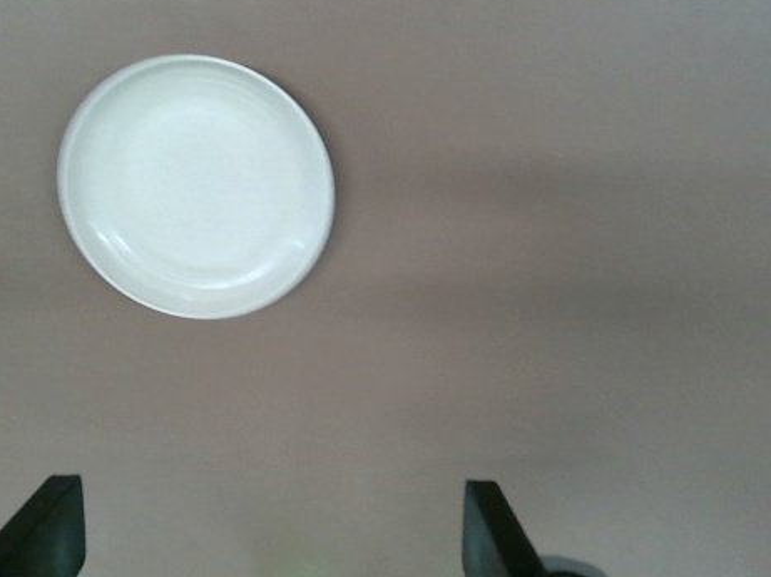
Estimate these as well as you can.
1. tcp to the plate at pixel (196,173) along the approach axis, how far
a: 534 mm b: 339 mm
b: 339 mm
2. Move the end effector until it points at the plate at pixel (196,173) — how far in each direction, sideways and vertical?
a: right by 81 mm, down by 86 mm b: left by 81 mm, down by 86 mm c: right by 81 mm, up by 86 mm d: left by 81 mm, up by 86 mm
d: left by 81 mm, up by 86 mm
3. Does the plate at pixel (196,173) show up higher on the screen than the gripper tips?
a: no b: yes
b: yes
